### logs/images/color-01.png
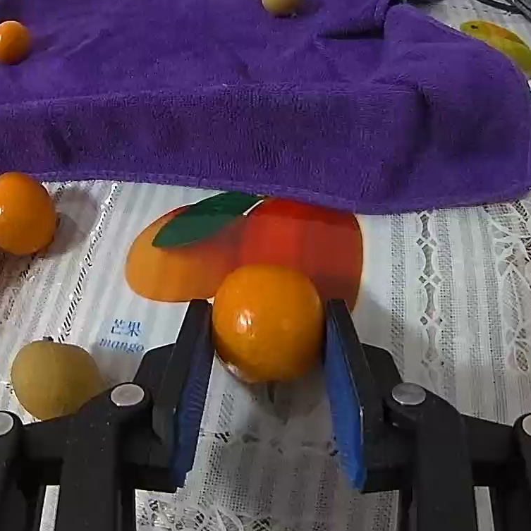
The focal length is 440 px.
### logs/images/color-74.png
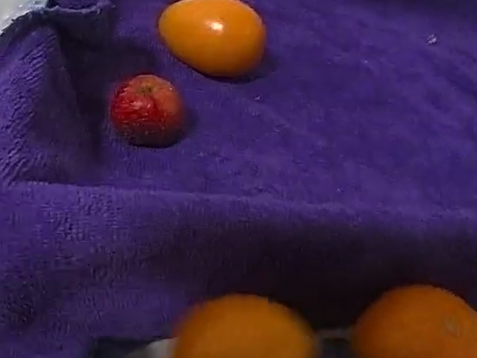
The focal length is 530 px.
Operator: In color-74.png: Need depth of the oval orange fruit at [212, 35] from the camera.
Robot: Approximately 18.8 cm
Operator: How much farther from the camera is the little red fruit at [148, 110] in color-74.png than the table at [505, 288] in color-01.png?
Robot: 4.0 cm
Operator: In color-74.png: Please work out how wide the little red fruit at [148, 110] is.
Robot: Approximately 2.4 cm
